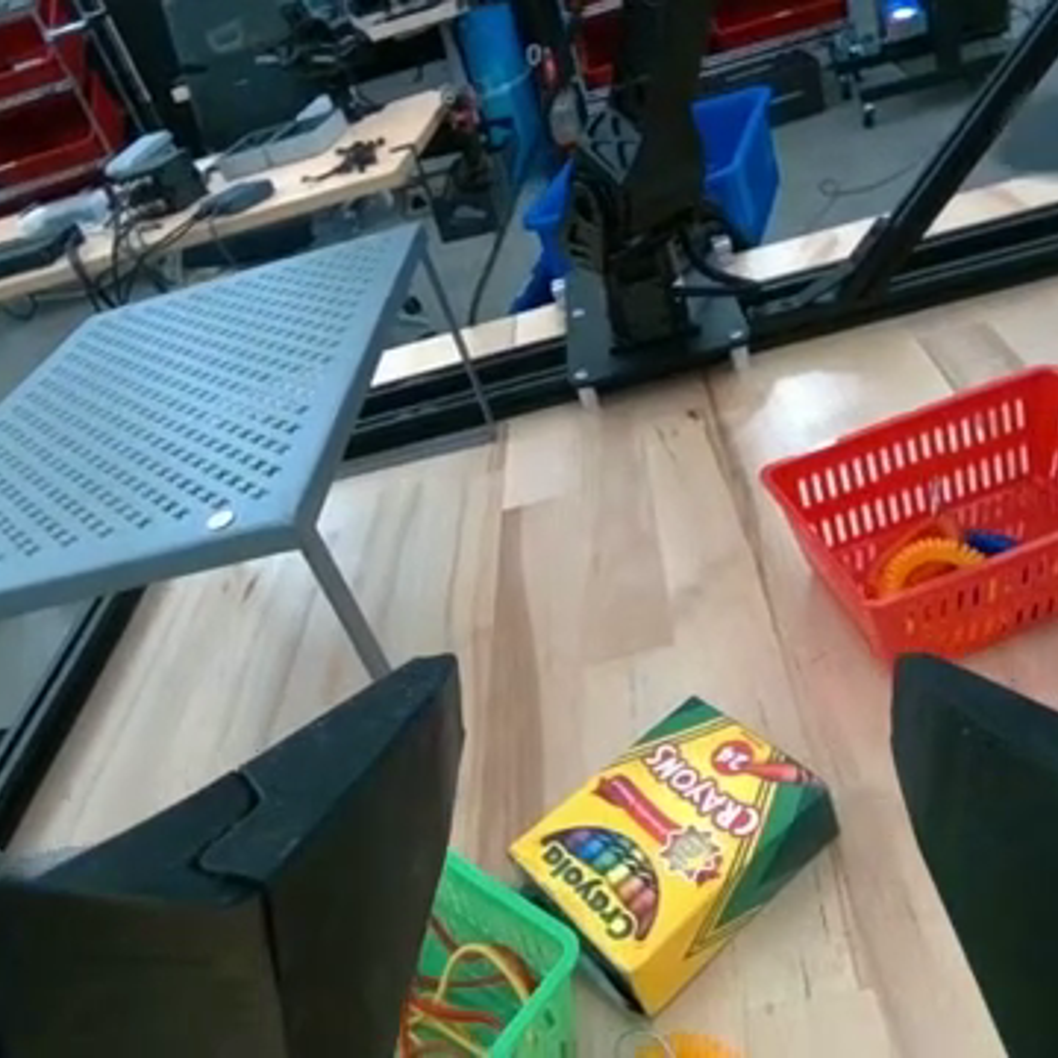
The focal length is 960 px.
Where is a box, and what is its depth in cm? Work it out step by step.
Position in the image: (677, 841)
Endpoints: (602, 771), (750, 919)
Size in the image = √((750 − 602)² + (919 − 771)²) = 209 px
Physical size ≈ 7.5 cm
Distance = focal length × physical size / size in the image = 960 × 7.5 / 209 = 34.4 cm
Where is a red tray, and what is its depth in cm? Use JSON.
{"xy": [1003, 451], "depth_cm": 46.4}
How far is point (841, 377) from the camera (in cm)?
60.1
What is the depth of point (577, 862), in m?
0.337
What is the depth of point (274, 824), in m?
0.067
